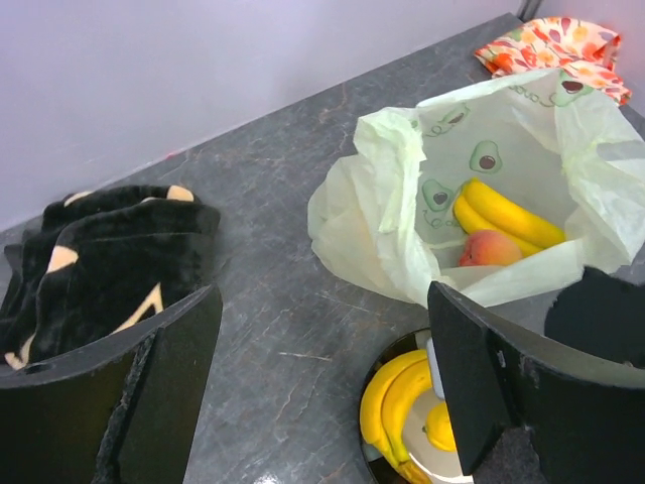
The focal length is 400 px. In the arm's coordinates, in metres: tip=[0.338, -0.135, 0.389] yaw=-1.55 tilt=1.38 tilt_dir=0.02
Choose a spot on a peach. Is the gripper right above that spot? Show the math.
Peach: at (489, 247)
Going straight down, the gripper lands at: (330, 406)
Gap right in the image: about 0.203 m
Gap up in the image: about 0.179 m
Image right, in the arm's axes = (cos(yaw), sin(yaw)) = (cos(-1.55), sin(-1.55)) = (0.021, -1.000)
Image up, in the arm's axes = (-sin(yaw), cos(yaw)) = (1.000, 0.021)
Move = gap right * image right + gap up * image up = 0.203 * (0.021, -1.000) + 0.179 * (1.000, 0.021) = (0.183, -0.199) m
Goal = tip + move = (0.338, -0.135) + (0.183, -0.199) = (0.521, -0.334) m
Distance to move = sqrt(0.183^2 + (-0.199)^2) = 0.270 m
Lined up (within 0.02 m)? 0.270 >= 0.02, so no
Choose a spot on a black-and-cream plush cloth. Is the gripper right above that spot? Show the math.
Black-and-cream plush cloth: at (113, 256)
Going straight down, the gripper lands at: (330, 406)
Gap right in the image: about -0.259 m
Gap up in the image: about 0.156 m
Image right, in the arm's axes = (cos(yaw), sin(yaw)) = (cos(-1.55), sin(-1.55)) = (0.021, -1.000)
Image up, in the arm's axes = (-sin(yaw), cos(yaw)) = (1.000, 0.021)
Move = gap right * image right + gap up * image up = -0.259 * (0.021, -1.000) + 0.156 * (1.000, 0.021) = (0.151, 0.262) m
Goal = tip + move = (0.338, -0.135) + (0.151, 0.262) = (0.489, 0.127) m
Distance to move = sqrt(0.151^2 + 0.262^2) = 0.302 m
Lined up (within 0.02 m)? 0.302 >= 0.02, so no
